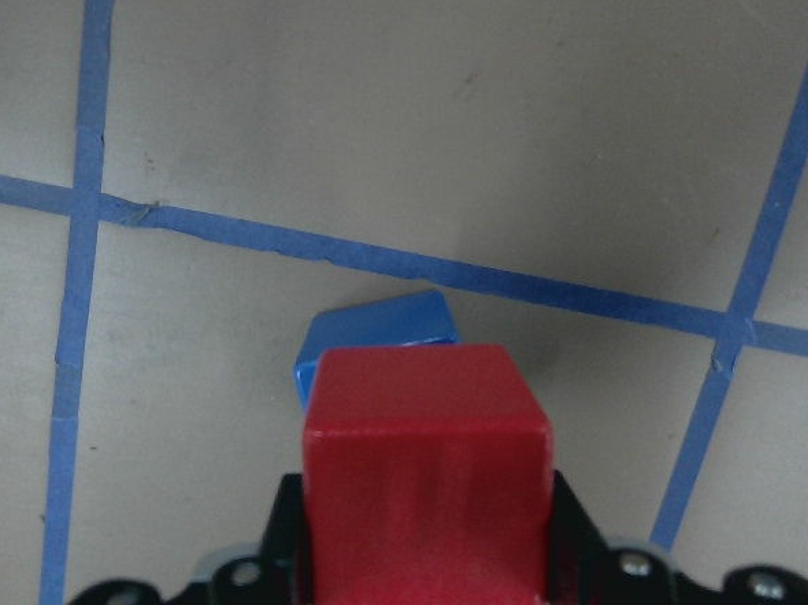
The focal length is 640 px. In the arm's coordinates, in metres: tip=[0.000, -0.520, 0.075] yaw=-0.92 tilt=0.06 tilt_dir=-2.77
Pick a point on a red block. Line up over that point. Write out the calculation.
Red block: at (429, 440)
Where the gripper would land: (419, 505)
Error right in the picture ≈ 0.001 m
Error up in the picture ≈ 0.028 m
Picture right, in the arm's axes = (cos(yaw), sin(yaw)) = (cos(-0.92), sin(-0.92)) = (0.606, -0.796)
Picture up, in the arm's axes = (-sin(yaw), cos(yaw)) = (0.796, 0.606)
Move = error right * picture right + error up * picture up = 0.001 * (0.606, -0.796) + 0.028 * (0.796, 0.606) = (0.023, 0.016) m
Goal = tip + move = (0.000, -0.520) + (0.023, 0.016) = (0.023, -0.504) m
Distance to move = sqrt(0.023^2 + 0.016^2) = 0.028 m
Lined up already (within 0.02 m)? 0.028 >= 0.02, so no
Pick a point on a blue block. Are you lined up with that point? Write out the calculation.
Blue block: at (414, 318)
Where the gripper would land: (419, 505)
Error right in the picture ≈ 0.001 m
Error up in the picture ≈ 0.037 m
Picture right, in the arm's axes = (cos(yaw), sin(yaw)) = (cos(-0.92), sin(-0.92)) = (0.606, -0.796)
Picture up, in the arm's axes = (-sin(yaw), cos(yaw)) = (0.796, 0.606)
Move = error right * picture right + error up * picture up = 0.001 * (0.606, -0.796) + 0.037 * (0.796, 0.606) = (0.030, 0.022) m
Goal = tip + move = (0.000, -0.520) + (0.030, 0.022) = (0.030, -0.498) m
Distance to move = sqrt(0.030^2 + 0.022^2) = 0.037 m
Lined up (within 0.02 m)? 0.037 >= 0.02, so no
